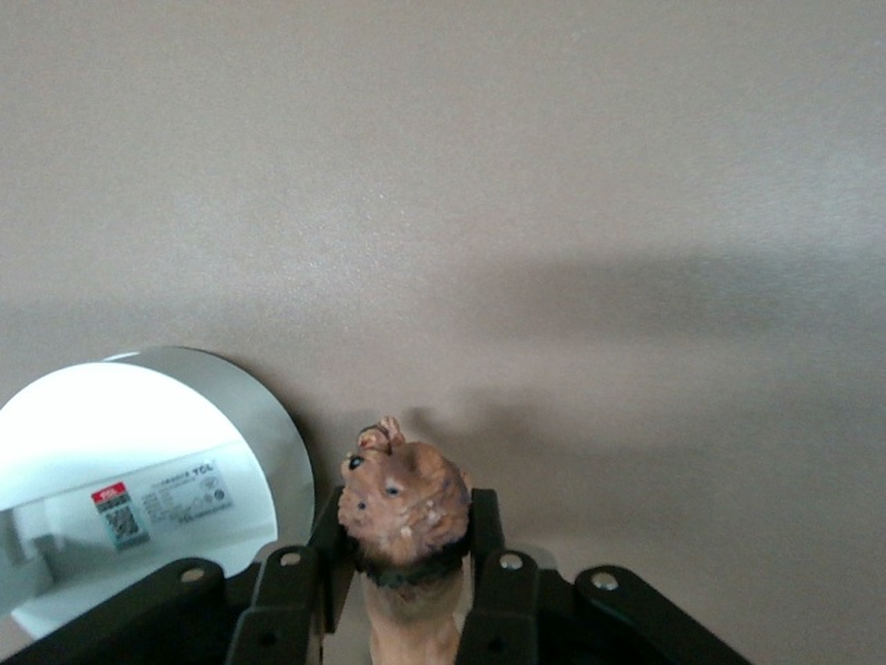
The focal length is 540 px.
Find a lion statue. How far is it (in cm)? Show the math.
Pixel: (406, 502)
Endpoints: (355, 542), (463, 540)
Span in the image = √((463 − 355)² + (542 − 540)²) = 108 px
Real span ≈ 2.7 cm
Distance from the camera = focal length × real span / span in the image = 540 × 2.7 / 108 = 13.5 cm
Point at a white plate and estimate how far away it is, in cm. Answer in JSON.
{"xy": [140, 473], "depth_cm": 19.4}
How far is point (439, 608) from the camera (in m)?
0.145
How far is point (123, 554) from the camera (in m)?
0.200
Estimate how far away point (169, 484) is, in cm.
19.4
